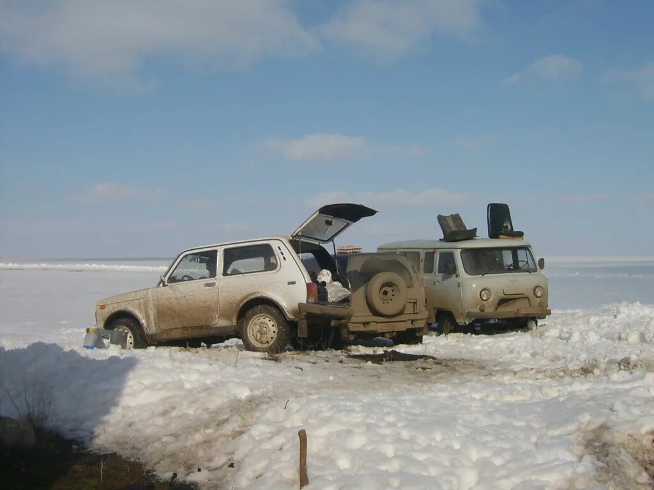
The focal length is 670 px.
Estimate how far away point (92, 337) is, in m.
10.938
